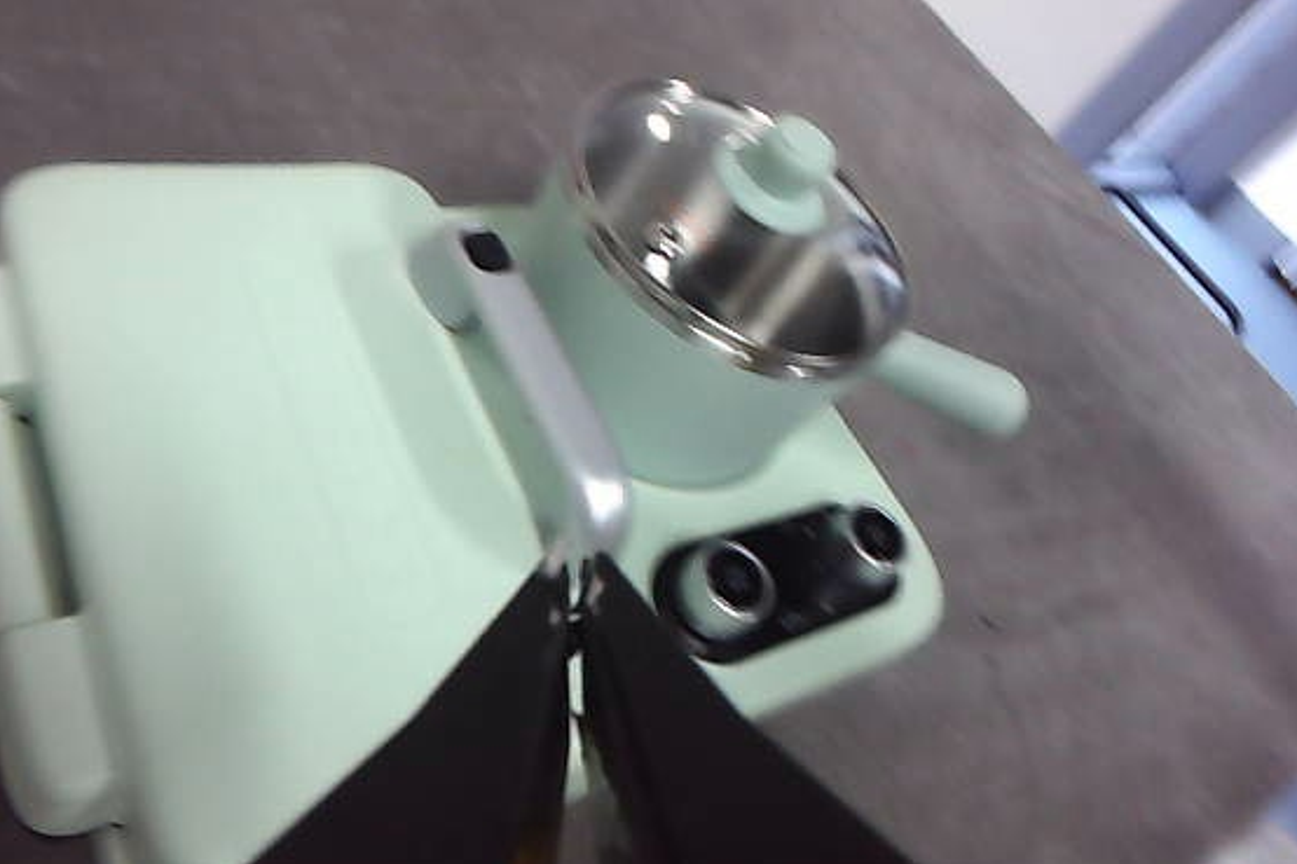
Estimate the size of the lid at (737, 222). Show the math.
Real span ≈ 15.0 cm
Edge pixels: (583, 139), (904, 313)
Span in the image = √((904 - 583)² + (313 - 139)²) = 365 px
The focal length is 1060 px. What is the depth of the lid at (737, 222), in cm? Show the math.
Depth = focal length · real span / span in the image = 1060 · 15.0 / 365 = 43.6 cm
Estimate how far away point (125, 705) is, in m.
0.276
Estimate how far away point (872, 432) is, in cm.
62.0
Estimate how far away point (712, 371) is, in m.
0.386
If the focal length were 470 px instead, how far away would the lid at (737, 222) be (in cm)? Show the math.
Depth = focal length · real span / span in the image = 470 · 15.0 / 365 = 19.3 cm
